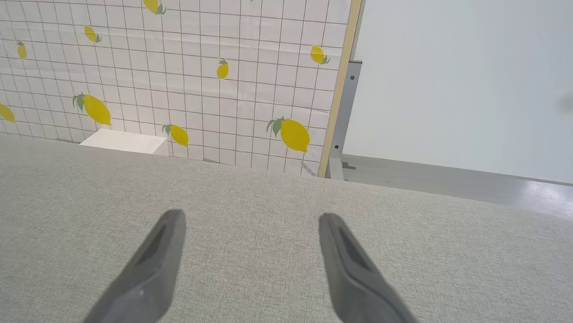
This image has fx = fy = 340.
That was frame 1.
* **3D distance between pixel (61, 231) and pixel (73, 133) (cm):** 85.7
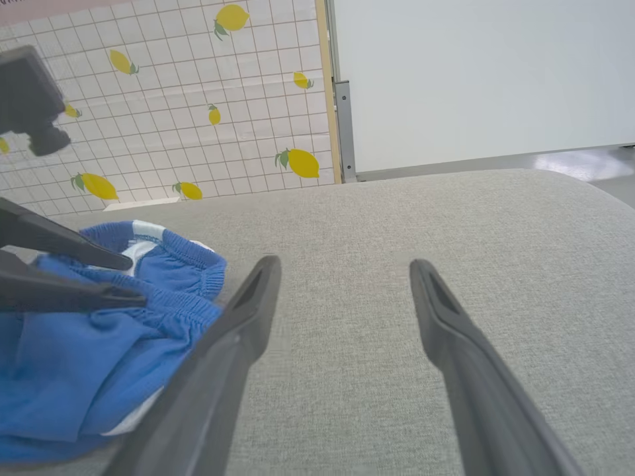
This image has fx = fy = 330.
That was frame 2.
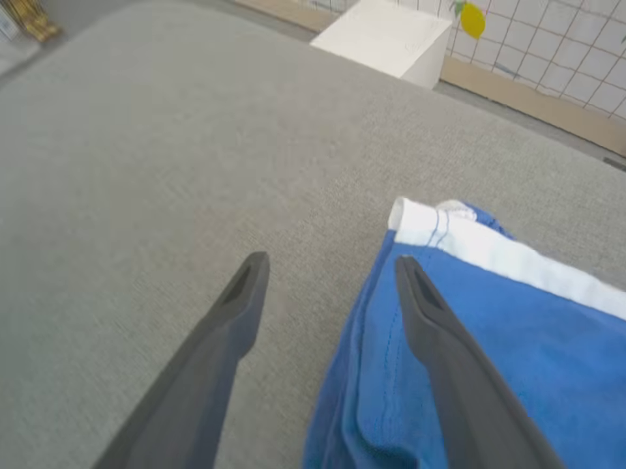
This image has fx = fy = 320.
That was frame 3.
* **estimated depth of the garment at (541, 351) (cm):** 14.8
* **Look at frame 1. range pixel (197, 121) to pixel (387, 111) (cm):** 56.4
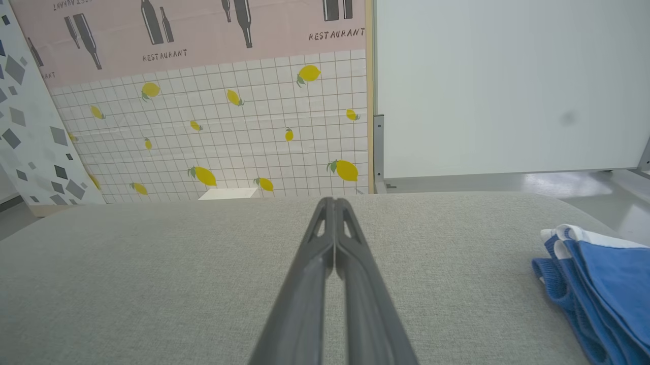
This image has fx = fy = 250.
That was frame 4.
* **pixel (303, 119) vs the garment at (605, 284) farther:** pixel (303, 119)
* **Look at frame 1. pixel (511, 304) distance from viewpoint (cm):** 29.8
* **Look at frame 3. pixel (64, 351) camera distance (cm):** 19.9
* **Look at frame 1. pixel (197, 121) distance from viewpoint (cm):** 95.1
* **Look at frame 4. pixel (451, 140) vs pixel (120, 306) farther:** pixel (451, 140)
